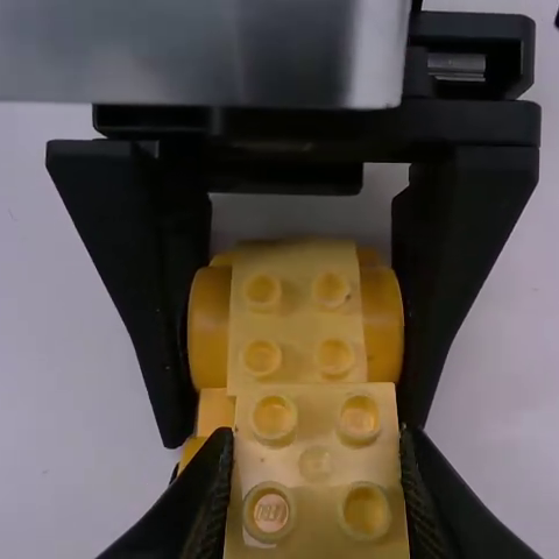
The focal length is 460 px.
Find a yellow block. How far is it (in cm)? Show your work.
Location: (317, 494)
Edges: (234, 471), (400, 471)
Span in pixels = 400 - 234 = 166 px
True span ~ 3.1 cm
Depth = focal length * true span / span in pixels = 460 * 3.1 / 166 = 8.6 cm
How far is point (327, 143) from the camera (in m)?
0.096
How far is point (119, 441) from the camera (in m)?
0.134
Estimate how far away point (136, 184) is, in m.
0.093
